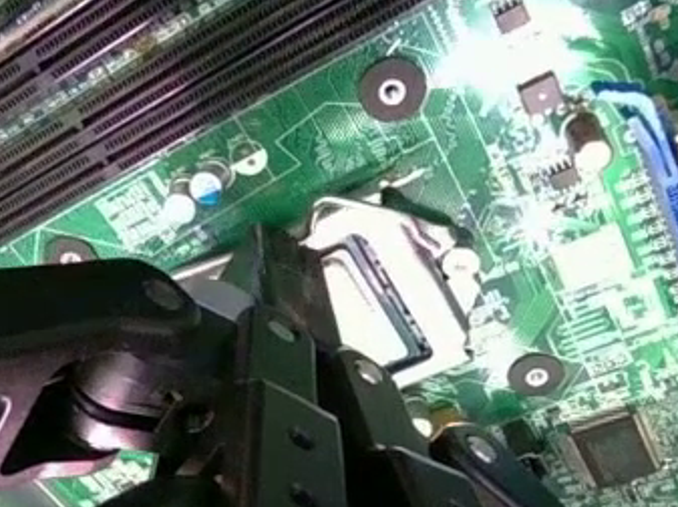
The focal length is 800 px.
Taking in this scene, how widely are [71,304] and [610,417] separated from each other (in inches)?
5.39

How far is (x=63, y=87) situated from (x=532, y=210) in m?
0.093

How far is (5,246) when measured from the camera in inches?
6.54

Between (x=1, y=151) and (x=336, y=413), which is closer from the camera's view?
(x=336, y=413)

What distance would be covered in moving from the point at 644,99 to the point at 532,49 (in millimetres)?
21

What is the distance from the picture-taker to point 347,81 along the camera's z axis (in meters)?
0.150

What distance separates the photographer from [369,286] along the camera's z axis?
0.549ft

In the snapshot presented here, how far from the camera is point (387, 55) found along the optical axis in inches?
5.83

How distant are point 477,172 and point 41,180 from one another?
0.278 ft

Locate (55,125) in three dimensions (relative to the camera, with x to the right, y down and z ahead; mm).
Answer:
(-53, -24, 147)

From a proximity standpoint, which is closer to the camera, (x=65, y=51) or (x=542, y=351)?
(x=65, y=51)

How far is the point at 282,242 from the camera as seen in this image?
0.156m

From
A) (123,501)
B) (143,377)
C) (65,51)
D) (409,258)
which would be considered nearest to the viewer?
(123,501)

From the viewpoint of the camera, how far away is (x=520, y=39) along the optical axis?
147 mm

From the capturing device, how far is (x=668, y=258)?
171mm

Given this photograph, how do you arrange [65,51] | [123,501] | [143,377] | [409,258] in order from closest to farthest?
1. [123,501]
2. [143,377]
3. [65,51]
4. [409,258]

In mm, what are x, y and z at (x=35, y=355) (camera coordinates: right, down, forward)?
(-36, 12, 90)

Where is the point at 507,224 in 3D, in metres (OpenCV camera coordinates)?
(0.033, -0.005, 0.166)

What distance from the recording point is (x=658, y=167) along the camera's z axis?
0.471ft

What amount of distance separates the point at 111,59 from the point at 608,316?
114mm

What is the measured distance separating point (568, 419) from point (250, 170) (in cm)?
9.6

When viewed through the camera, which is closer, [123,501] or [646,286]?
[123,501]

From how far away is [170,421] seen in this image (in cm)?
10.2
